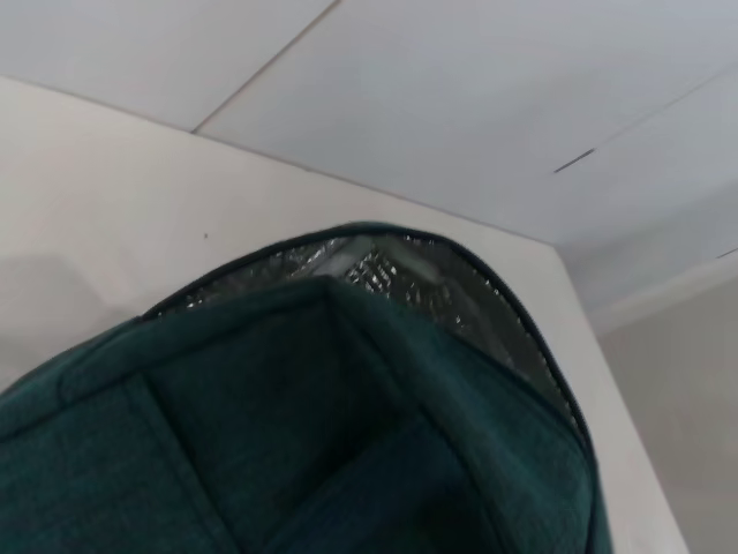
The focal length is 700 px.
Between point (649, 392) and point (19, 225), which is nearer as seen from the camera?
point (19, 225)

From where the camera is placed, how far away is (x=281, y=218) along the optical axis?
517 mm

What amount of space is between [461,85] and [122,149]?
24.4cm

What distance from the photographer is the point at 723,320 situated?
162.0cm

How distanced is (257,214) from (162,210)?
8.4 centimetres

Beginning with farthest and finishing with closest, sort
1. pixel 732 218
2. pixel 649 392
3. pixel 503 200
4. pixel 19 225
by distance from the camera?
pixel 649 392 → pixel 732 218 → pixel 503 200 → pixel 19 225

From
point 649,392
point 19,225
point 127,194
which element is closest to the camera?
point 19,225

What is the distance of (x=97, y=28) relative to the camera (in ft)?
1.210

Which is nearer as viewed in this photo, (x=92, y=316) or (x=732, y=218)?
(x=92, y=316)

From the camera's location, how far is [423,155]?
0.601 meters

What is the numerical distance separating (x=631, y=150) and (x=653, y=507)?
41.8 centimetres

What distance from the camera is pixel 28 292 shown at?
0.337 m

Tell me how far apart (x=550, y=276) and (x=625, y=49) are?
1.324 feet

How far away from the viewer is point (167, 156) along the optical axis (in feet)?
1.483

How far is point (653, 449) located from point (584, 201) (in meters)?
1.120

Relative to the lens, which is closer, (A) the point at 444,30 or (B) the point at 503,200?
(A) the point at 444,30

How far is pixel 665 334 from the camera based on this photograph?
5.558 feet

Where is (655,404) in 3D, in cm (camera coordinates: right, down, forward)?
(71.1, 30.0, 171.6)

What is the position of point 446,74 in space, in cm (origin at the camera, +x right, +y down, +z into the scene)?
(6.0, -14.6, 49.8)

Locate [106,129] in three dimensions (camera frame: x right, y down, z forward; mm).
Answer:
(-152, -90, 421)

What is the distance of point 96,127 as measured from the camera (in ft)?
1.363

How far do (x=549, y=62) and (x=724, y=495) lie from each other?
4.845 ft

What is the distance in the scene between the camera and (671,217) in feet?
3.268
